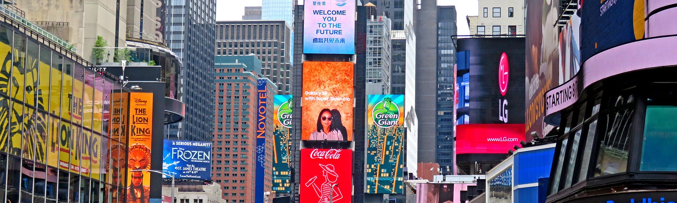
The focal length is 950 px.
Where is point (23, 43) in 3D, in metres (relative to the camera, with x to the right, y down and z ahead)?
(-13.22, -2.44, 39.91)

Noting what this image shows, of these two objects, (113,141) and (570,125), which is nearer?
(570,125)

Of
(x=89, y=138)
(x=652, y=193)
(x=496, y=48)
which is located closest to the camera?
(x=652, y=193)

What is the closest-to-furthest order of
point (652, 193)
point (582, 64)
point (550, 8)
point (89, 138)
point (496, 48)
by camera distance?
point (652, 193), point (582, 64), point (550, 8), point (89, 138), point (496, 48)

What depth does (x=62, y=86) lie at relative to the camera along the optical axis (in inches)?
1784

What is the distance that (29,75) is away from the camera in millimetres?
40969

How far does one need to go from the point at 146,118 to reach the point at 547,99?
1912 inches

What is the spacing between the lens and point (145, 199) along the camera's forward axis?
213 ft

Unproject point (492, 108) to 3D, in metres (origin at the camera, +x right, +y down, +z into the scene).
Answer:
(10.61, 0.48, 65.50)

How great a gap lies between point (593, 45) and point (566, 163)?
84.5 inches

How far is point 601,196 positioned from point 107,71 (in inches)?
2280

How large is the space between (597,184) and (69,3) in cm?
5893

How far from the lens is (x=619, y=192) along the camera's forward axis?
12.8m

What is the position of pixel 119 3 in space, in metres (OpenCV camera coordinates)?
(-17.76, -7.93, 77.06)

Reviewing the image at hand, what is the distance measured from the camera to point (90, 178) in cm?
4950

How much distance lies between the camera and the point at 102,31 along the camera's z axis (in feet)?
226

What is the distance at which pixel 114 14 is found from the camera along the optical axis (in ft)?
241

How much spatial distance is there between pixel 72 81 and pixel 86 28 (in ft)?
70.9

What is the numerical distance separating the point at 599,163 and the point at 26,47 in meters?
31.5

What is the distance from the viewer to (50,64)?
43438 millimetres

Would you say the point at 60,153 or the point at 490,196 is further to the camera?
the point at 490,196

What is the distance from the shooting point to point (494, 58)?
65938 mm

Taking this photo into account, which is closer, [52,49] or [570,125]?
[570,125]
